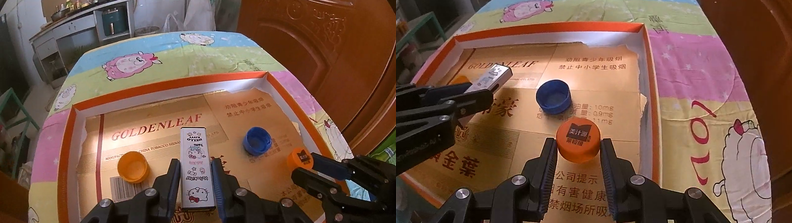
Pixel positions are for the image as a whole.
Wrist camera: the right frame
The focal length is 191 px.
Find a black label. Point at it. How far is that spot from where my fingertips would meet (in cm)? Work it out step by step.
Where the fingertips would meet: pixel (581, 146), depth ~ 12.9 cm
Black label: pixel (577, 132), depth ~ 12.3 cm
Forward = object depth - fingertip depth = 12.3 - 12.9 = -0.6 cm
Right of the fingertips ~ -0.3 cm
Down from the fingertips ~ -1.1 cm
Distance = sqrt(forward**2 + right**2 + down**2) = sqrt((-0.6)**2 + (-0.3)**2 + (-1.1)**2) = 1.3 cm
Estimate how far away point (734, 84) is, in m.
0.174
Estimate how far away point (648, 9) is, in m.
0.299
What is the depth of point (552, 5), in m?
0.351
